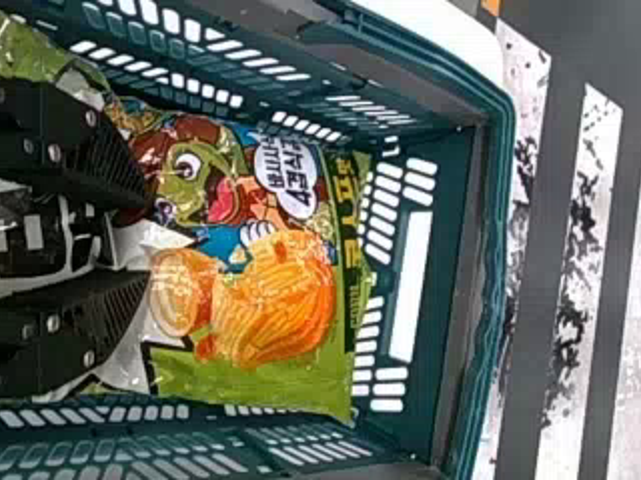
Question: How much distance separates the camera from the surface at column 635, row 333, in metres? Tell me briefly.
Answer: It's roughly 2.64 metres from the lens.

Question: Can you tell if the surface at column 373, row 39 is closer to the camera than the surface at column 585, row 107?
Answer: Yep.

Question: Let me know the depth of the surface at column 615, row 79. Give it in metres. Tell me briefly.
Answer: Close to 2.36 metres.

